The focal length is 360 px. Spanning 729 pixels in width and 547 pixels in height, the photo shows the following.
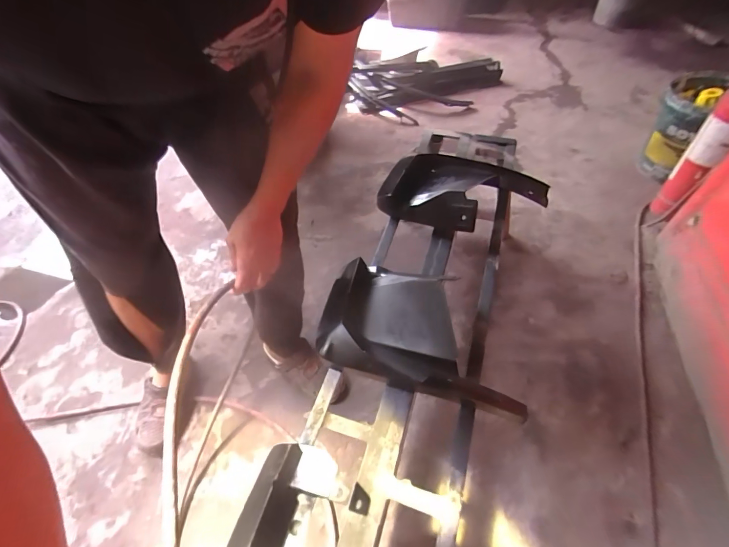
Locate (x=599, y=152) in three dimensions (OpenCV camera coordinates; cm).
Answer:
(97.2, -50.0, 148.9)

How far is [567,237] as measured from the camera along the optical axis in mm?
1208

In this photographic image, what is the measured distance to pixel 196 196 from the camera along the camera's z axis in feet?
4.87

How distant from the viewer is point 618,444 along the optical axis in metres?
0.85

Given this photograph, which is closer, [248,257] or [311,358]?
[248,257]

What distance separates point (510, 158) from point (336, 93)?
2.273 ft

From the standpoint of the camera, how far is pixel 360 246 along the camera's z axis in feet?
4.28

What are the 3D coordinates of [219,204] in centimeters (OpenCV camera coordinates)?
(-26.0, -12.3, 64.7)

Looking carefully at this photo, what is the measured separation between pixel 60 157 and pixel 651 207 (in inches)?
63.12

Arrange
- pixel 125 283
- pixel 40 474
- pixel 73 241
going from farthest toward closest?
pixel 125 283 > pixel 73 241 > pixel 40 474

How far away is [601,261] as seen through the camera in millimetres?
1208

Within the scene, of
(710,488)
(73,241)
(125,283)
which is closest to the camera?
(73,241)

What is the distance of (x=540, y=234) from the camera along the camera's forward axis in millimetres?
1263

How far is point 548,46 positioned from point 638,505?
2395mm

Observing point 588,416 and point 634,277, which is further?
point 634,277

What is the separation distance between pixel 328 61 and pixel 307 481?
55.2 centimetres

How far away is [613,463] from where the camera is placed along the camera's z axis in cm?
81.9

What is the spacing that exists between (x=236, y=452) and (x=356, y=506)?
1.572 feet

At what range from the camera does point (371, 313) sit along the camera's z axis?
699 mm

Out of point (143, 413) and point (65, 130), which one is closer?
point (65, 130)

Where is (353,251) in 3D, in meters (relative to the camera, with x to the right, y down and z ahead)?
(-0.037, -0.077, 1.283)

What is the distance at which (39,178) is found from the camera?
0.51m

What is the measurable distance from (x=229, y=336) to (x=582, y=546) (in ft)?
3.22
